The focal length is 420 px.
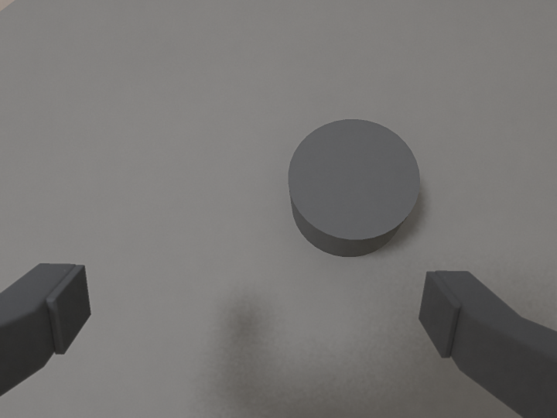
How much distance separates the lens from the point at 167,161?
21.2 cm

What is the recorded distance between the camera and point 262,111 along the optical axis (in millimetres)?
217

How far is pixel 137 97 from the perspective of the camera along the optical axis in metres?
0.226

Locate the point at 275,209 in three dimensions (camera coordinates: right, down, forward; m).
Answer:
(-0.001, 0.000, 0.200)

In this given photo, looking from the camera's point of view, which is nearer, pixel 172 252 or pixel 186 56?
pixel 172 252

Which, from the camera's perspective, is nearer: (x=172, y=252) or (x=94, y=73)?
(x=172, y=252)

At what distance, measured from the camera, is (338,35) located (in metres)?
0.229

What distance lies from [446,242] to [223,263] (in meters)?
0.101

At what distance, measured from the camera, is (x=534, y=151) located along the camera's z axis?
199 mm

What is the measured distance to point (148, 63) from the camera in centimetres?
23.3

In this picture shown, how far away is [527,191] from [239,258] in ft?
0.442

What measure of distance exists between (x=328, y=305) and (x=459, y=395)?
0.062 meters

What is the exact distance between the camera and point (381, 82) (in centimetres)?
21.8

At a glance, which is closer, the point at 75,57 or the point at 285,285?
the point at 285,285

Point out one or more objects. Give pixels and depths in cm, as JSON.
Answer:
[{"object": "cap", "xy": [352, 186], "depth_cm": 16.7}]

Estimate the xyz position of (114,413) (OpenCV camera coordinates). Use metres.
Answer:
(-0.068, 0.085, 0.176)

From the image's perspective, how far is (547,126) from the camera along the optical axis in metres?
0.203
